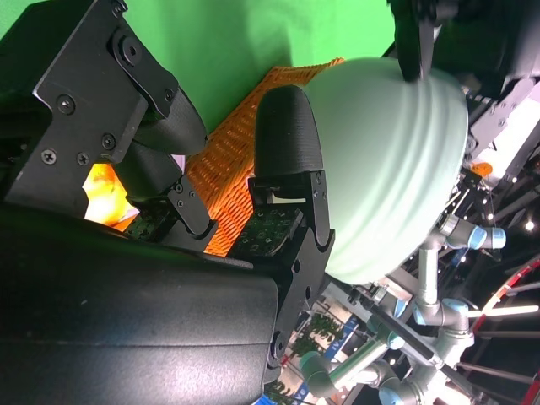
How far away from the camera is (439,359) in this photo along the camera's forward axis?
81.5 centimetres

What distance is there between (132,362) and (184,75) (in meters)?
0.324

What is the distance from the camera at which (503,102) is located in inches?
9.17

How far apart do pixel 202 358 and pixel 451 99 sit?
0.762 ft

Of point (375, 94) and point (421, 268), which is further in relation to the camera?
point (421, 268)

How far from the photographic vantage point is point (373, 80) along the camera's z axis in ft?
0.757

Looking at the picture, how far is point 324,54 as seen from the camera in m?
0.542

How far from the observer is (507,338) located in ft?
14.221

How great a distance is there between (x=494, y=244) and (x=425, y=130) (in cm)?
112.7

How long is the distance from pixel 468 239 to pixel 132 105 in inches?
47.83

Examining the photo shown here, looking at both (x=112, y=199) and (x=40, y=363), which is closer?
(x=40, y=363)

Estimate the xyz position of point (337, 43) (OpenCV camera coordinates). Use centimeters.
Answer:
(10.9, -27.1, 55.7)

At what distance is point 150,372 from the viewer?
0.054 metres

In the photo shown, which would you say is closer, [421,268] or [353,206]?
[353,206]

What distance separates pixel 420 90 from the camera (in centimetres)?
22.1

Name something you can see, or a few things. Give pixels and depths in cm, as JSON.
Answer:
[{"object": "pale green ribbed bowl", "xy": [396, 169], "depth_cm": 21.0}]

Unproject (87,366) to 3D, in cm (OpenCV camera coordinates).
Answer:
(-2.6, 2.3, 4.6)

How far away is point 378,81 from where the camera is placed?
229 millimetres
